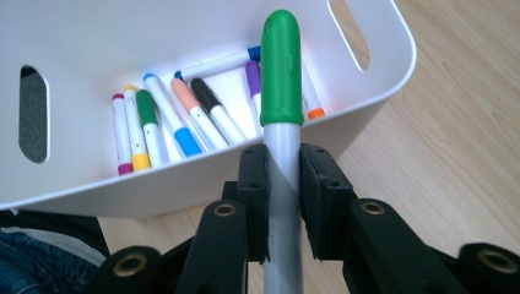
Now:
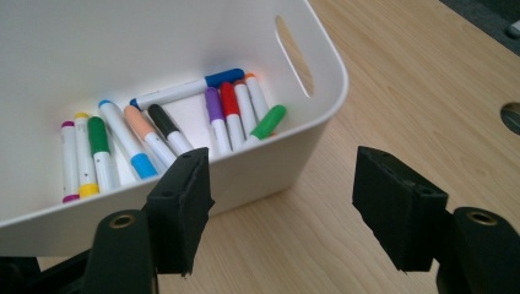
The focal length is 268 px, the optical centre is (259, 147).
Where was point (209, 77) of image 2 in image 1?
[252, 49]
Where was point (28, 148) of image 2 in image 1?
[86, 119]
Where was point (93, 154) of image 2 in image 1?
[143, 126]
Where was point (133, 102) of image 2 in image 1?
[177, 74]
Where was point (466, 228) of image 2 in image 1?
on the gripper
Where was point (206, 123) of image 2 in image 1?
[247, 97]
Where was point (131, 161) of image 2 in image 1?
[175, 134]
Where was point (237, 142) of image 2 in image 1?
hidden
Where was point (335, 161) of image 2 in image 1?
[380, 139]
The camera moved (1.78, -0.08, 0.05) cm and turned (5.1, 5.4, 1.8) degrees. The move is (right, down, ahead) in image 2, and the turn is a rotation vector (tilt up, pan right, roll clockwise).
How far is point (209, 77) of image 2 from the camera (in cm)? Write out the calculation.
Same point in image 1: (252, 49)
Lens distortion: small
Without the rotation = (252, 49) rotated by (-5.1, -5.4, -1.8) degrees = (224, 75)
Parallax in x = 224 - 209 = 15 px
Pixels from centre = 224 - 259 = -35 px
Depth = (focal length × move right - pixels from centre × move ahead) / parallax = (268 × 1.78 - (-35) × 0.05) / 15 = (477.04 - (-1.75)) / 15 = 478.79 / 15 = 31.9 cm
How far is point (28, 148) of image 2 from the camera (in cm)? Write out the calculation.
Same point in image 1: (86, 119)
Lens distortion: small
Without the rotation = (86, 119) rotated by (-5.1, -5.4, -1.8) degrees = (48, 148)
Parallax in x = 48 - 28 = 20 px
Pixels from centre = 48 - 259 = -211 px
Depth = (focal length × move right - pixels from centre × move ahead) / parallax = (268 × 1.78 - (-211) × 0.05) / 20 = (477.04 - (-10.55)) / 20 = 487.59 / 20 = 24.4 cm
